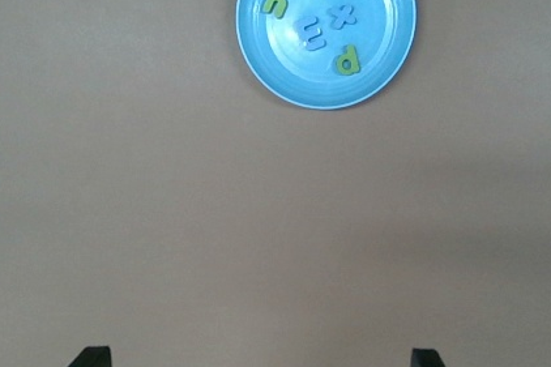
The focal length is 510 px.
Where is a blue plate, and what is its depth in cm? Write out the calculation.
Pixel: (263, 63)
Edges: (235, 16), (417, 16)
Span in the image = 417 - 235 = 182 px
True span ~ 20.1 cm
Depth = focal length * true span / span in the image = 510 * 20.1 / 182 = 56.3 cm
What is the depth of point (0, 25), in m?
0.61
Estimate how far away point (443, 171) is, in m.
0.61
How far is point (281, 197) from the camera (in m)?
0.63
